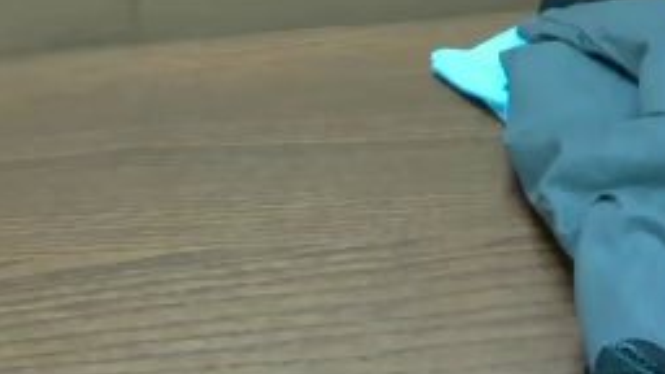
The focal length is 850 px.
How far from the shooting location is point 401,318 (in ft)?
1.227

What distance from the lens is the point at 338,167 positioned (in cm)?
47.2

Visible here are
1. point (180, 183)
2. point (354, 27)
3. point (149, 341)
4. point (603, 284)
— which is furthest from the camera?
point (354, 27)

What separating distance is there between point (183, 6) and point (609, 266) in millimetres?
405

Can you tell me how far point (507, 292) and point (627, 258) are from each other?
7.6 centimetres

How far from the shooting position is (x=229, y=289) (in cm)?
39.0

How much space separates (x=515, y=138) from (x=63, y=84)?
0.315 m

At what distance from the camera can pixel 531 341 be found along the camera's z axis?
0.360m

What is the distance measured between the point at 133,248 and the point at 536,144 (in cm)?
19.8

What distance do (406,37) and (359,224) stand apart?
22.1 centimetres

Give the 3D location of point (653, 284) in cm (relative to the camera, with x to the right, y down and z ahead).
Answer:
(10.5, 3.1, 30.8)

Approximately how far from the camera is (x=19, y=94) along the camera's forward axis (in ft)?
1.850

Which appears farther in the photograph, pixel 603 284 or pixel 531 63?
pixel 531 63

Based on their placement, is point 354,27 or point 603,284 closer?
point 603,284

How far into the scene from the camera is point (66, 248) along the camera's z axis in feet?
1.373

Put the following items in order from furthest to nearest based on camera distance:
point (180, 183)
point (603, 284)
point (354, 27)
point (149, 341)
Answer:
point (354, 27)
point (180, 183)
point (149, 341)
point (603, 284)

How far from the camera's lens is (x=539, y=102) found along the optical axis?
1.445 feet

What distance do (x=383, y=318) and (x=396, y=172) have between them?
11.1 centimetres

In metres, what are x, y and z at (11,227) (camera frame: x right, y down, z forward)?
(-0.171, 0.022, 0.435)

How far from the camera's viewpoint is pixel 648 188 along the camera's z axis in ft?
1.221

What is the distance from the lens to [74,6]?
61.4 cm

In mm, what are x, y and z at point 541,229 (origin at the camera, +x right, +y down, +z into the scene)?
(95, 18, 419)
